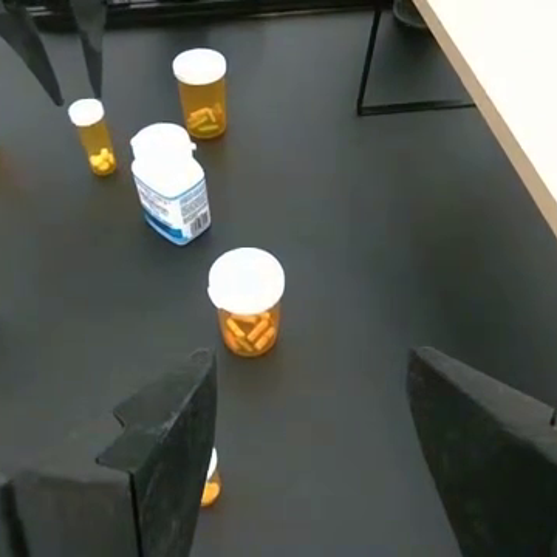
Q1. Let's figure out how wide the tiny translucent orange pill bottle near (246, 287) is. (Unit: cm) Just the number.
A1. 3.8

